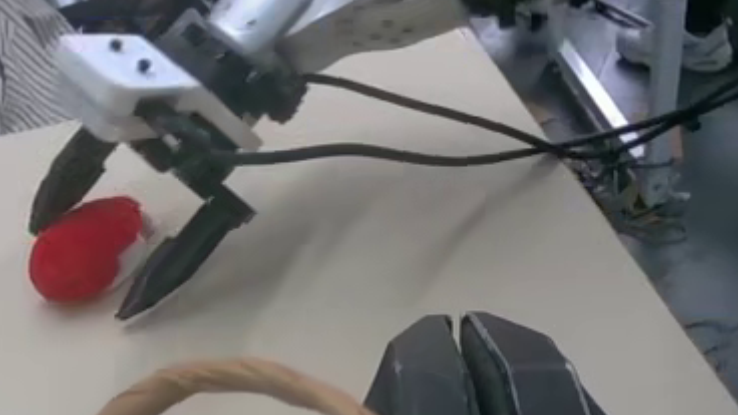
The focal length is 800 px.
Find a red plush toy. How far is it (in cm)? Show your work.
Position in the image: (93, 251)
Edges: (36, 289), (143, 214)
Size in the image = sqrt((143 - 36)**2 + (289 - 214)**2) = 131 px
True size ~ 6.9 cm
Depth = focal length * true size / size in the image = 800 * 6.9 / 131 = 42.1 cm
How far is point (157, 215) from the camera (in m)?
0.482
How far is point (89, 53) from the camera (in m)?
0.337
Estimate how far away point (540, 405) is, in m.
0.070
